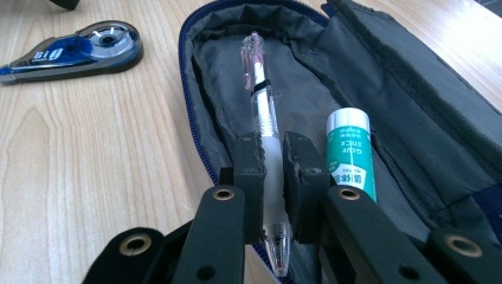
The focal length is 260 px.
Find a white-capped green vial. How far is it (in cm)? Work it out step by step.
Location: (349, 160)
Opposite edges: (327, 157), (371, 153)
Apparent size = sqrt((371 - 327)^2 + (157 - 153)^2) = 44 px
Real size: about 2.3 cm
Depth = focal length * real size / apparent size = 260 * 2.3 / 44 = 13.6 cm
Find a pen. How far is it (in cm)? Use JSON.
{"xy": [276, 236], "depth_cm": 8.3}
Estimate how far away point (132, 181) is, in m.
0.15
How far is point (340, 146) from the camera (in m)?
0.14
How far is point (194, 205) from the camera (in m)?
0.15
